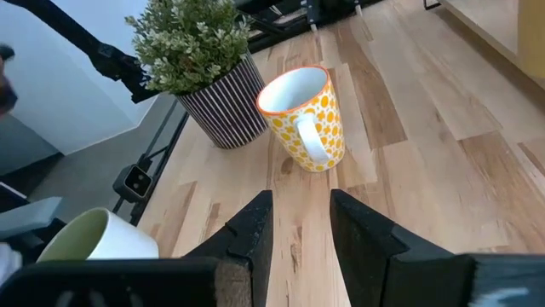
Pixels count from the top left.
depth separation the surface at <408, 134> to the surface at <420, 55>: 98 mm
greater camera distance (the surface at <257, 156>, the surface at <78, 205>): The surface at <78, 205>
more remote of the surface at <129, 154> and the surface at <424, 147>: The surface at <129, 154>
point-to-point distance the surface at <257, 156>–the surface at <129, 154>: 2601 mm
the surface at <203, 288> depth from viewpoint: 35 mm
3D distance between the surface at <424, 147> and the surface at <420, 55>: 197 mm
